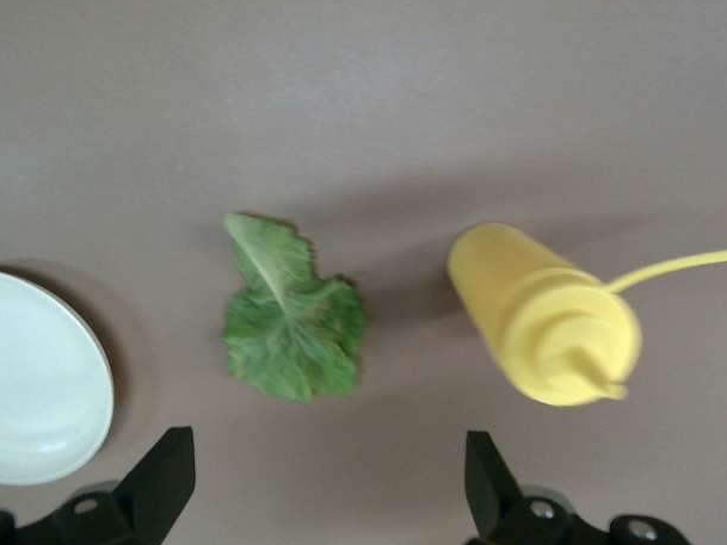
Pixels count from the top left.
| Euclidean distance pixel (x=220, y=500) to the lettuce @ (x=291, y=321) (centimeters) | 21.0 |
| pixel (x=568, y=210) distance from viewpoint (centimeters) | 35.5 |
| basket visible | no |
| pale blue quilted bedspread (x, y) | can't see any pale blue quilted bedspread |
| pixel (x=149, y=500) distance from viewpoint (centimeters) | 11.9 |
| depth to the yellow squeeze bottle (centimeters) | 20.2 |
